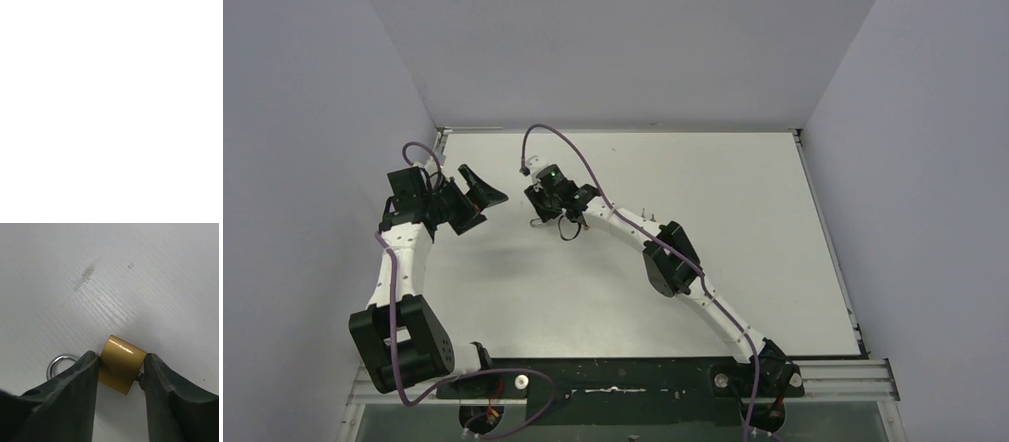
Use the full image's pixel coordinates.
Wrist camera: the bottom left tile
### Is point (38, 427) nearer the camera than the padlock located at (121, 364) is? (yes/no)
Yes

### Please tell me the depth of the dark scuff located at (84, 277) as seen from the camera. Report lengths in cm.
The depth is 16.2 centimeters.

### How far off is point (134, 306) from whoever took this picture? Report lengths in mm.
Roughly 158 millimeters from the viewpoint.

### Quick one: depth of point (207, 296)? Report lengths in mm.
Depth: 153 millimeters.

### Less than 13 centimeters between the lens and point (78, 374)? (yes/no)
Yes

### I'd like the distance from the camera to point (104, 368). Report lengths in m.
The depth is 0.143 meters.

